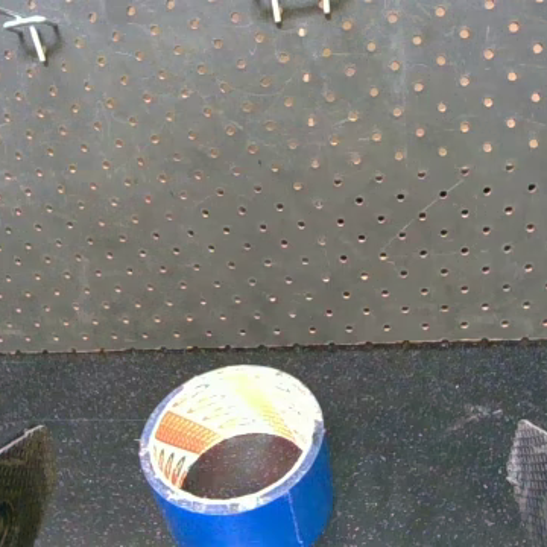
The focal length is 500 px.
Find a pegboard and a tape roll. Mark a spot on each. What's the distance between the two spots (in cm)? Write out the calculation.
Pegboard: pixel (430, 169), depth ≈ 29.5 cm
Tape roll: pixel (231, 442), depth ≈ 29.6 cm
Gap across the image ≈ 20.1 cm
Depth gap = 29.6 - 29.5 = 0.1 cm
Distance = √(gap across the image² + depth gap²) = √(20.1² + 0.1²) = 20.1 cm
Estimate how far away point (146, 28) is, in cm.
29.6
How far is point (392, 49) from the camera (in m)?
0.273
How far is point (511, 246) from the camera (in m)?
0.306
